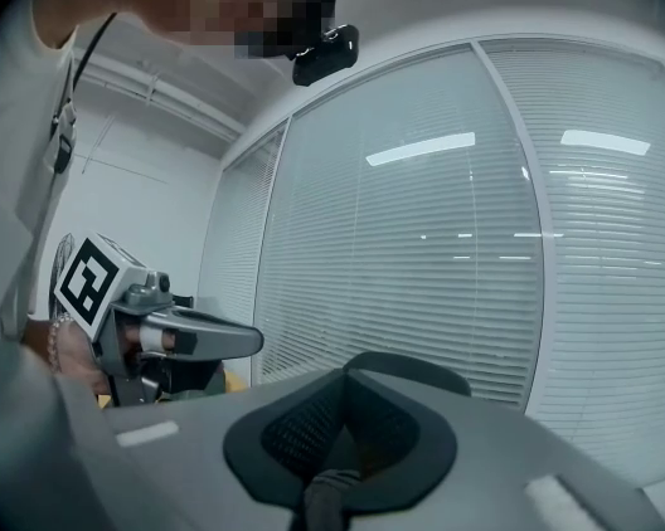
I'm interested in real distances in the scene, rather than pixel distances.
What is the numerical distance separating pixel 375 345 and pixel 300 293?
14.13 inches

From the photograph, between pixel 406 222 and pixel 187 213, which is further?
pixel 187 213

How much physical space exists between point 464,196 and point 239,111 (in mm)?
2608

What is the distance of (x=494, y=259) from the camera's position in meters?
0.375

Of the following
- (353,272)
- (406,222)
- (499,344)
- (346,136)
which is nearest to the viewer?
(499,344)

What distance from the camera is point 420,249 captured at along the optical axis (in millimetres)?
498

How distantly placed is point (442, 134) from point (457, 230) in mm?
341

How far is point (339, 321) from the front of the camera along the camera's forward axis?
619 mm

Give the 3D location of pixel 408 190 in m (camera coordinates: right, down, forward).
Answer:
(0.232, -0.234, 0.543)

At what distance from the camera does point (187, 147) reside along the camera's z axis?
156.9 cm

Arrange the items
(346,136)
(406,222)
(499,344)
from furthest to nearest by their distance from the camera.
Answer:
(346,136) > (406,222) > (499,344)

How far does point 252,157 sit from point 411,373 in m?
1.583

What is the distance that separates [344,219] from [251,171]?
3.168ft

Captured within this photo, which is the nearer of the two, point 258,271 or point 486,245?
point 486,245

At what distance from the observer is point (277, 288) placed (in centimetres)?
83.1

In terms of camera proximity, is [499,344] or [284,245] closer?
[499,344]

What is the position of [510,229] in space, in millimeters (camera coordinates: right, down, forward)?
(435, -95, 356)

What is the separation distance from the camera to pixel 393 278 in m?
0.531

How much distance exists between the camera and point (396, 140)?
596 millimetres

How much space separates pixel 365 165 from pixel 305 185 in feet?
1.002

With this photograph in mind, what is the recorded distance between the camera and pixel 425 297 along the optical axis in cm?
46.9

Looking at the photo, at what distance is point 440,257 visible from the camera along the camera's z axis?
1.513ft

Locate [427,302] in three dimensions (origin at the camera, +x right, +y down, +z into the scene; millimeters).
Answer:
(252, 97, 462)
